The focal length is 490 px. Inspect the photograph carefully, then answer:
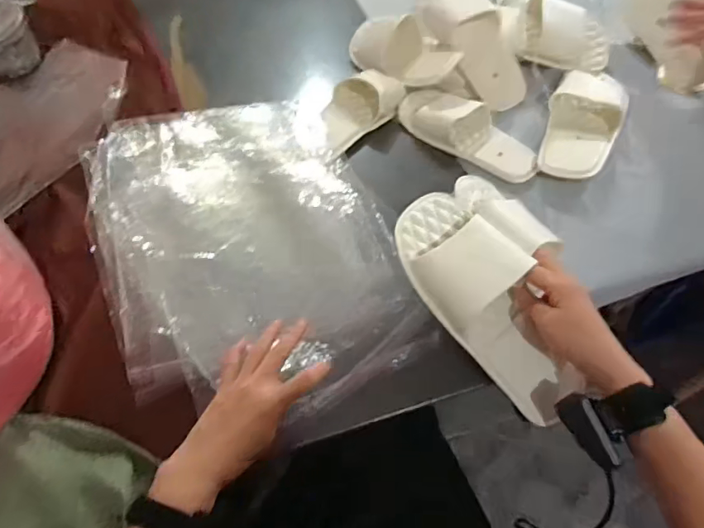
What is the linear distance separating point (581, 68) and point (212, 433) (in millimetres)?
741

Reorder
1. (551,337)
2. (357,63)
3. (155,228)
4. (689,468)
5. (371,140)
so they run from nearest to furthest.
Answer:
(689,468) < (551,337) < (155,228) < (371,140) < (357,63)

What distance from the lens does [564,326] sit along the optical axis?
18.63 inches

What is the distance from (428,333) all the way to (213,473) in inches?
10.58

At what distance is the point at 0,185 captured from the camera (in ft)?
2.29

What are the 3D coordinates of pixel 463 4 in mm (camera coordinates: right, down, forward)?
(167, -386, 721)

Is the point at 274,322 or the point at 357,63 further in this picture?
the point at 357,63

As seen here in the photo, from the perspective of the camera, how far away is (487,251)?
519 millimetres

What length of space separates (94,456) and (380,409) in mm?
298

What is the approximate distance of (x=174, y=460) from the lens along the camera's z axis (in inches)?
17.61

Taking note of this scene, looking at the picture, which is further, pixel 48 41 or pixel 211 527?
pixel 48 41

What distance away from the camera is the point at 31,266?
570mm

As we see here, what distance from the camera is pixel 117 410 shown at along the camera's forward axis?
1.785 ft

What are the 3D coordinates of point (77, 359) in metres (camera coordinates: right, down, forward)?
(-0.312, 0.109, 0.570)

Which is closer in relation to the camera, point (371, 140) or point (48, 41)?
point (371, 140)

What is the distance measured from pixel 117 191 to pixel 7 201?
16.2cm

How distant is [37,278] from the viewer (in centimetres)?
57.5

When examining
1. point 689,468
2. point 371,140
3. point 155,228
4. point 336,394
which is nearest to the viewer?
point 689,468

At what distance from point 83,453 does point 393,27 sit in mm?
723

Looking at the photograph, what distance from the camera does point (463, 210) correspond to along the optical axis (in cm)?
56.3

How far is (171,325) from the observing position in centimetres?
56.3

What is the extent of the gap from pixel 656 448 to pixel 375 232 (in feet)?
1.24

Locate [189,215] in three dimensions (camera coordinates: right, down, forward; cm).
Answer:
(-20.9, -6.2, 63.7)
